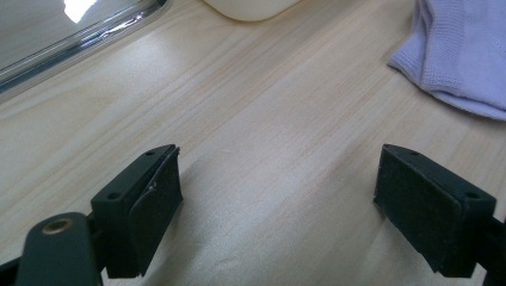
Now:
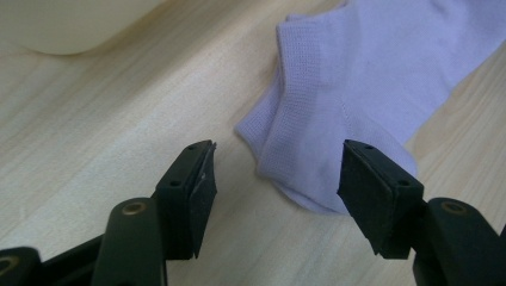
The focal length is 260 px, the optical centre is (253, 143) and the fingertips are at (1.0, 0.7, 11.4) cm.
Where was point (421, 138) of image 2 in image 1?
out of view
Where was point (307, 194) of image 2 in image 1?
[484, 99]
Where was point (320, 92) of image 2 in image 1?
[466, 22]
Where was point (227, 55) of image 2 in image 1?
[366, 21]
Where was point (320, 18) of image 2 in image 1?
out of view
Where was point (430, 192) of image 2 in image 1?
out of view
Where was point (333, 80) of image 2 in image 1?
[477, 11]
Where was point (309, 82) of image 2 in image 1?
[456, 12]
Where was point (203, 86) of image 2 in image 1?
[352, 39]
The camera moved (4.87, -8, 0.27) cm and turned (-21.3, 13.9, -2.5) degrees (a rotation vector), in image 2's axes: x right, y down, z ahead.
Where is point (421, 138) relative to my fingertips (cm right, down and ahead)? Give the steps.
Same point in image 1: out of view, so can't triangulate
Depth by eye ≈ 15.1 cm
Right of the camera = (x - centre x) * depth / focal length = (421 - 253) * 15.1 / 260 = 9.8 cm
Down from the camera = (y - centre y) * depth / focal length = (138 - 143) * 15.1 / 260 = -0.3 cm
Offset = (right, down, depth) - fingertips = (9.8, -0.3, 15.1) - (1.0, 0.7, 11.4) = (8.8, -1.0, 3.7) cm
Between the fingers? no
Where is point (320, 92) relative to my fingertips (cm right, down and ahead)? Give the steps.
Same point in image 1: (466, 22)
Lens distortion: small
With the camera's turn undone = (466, 22) rotated by (21.3, -13.9, 2.5) degrees = (422, -79)
Parallax in y = -79 - 92 = -171 px
Pixels from centre = -79 - 143 = -222 px
Depth = (focal length * move down - pixels from centre * move ahead) / parallax = (260 * (-8) - (-222) * 0.27) / (-171) = (-2080 - (-59.94)) / (-171) = -2020.06 / (-171) = 11.8 cm
Right of the camera = (x - centre x) * depth / focal length = (320 - 253) * 11.8 / 260 = 3.0 cm
Down from the camera = (y - centre y) * depth / focal length = (92 - 143) * 11.8 / 260 = -2.3 cm
Offset = (right, down, depth) - fingertips = (3.0, -2.3, 11.8) - (1.0, 0.7, 11.4) = (2.0, -3.0, 0.4) cm
Between the fingers? no
